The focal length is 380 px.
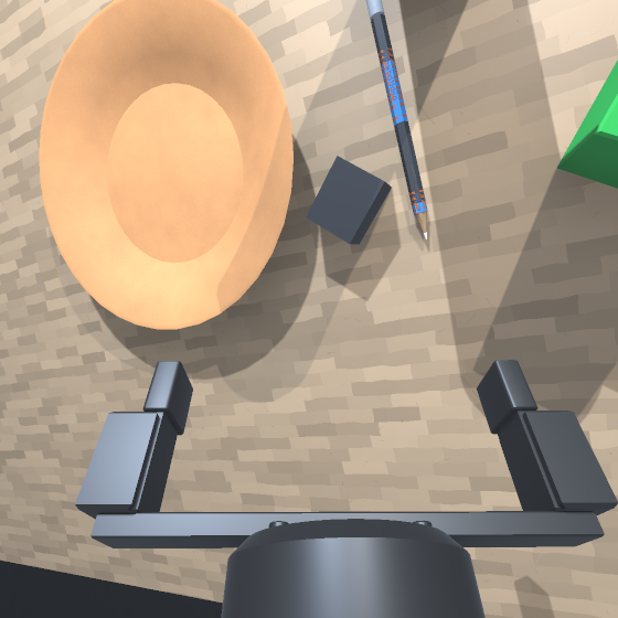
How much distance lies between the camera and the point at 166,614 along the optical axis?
5.547 feet

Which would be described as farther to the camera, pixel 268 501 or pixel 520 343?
pixel 268 501

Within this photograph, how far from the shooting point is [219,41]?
0.223m

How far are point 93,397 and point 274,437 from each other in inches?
7.05

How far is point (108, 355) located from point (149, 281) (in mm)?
90

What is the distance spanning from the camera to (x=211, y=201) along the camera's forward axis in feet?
0.840

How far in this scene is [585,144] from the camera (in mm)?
140

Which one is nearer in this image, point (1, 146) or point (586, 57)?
point (586, 57)

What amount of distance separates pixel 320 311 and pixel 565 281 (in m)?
0.132

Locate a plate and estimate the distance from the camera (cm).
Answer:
(166, 160), 26.5 cm

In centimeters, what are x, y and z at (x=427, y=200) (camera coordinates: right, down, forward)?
(6.5, -5.9, 20.8)

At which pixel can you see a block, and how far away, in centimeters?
(348, 201), 20.4 centimeters

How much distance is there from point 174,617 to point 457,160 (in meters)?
2.157

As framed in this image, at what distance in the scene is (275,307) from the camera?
0.254m

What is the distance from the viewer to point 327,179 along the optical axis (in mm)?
207

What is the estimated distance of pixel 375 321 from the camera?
0.752ft

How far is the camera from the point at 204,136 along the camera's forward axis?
0.251 m

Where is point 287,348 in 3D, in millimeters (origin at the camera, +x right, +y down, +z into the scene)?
(-14, 26, 255)

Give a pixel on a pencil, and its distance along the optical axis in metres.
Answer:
[398, 112], 0.201 metres
